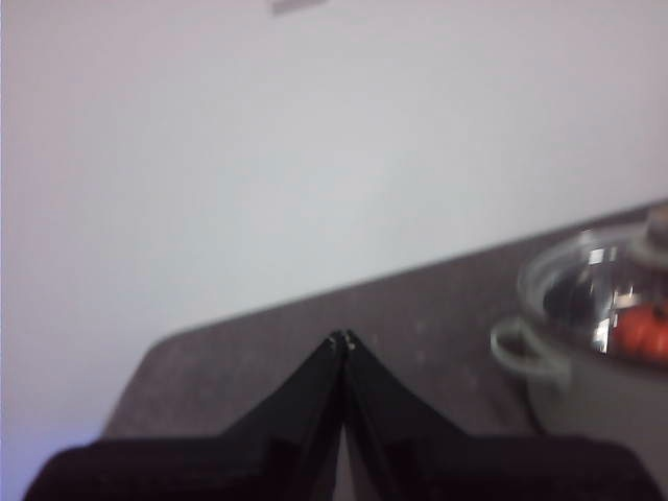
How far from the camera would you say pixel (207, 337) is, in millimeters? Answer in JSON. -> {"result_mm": 828}
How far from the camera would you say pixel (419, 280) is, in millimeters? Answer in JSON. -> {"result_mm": 820}
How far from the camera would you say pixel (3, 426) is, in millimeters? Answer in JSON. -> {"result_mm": 913}
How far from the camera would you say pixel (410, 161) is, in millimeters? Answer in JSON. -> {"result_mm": 812}
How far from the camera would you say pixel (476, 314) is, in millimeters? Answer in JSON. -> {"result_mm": 674}
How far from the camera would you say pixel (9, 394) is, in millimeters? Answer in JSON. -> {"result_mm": 888}
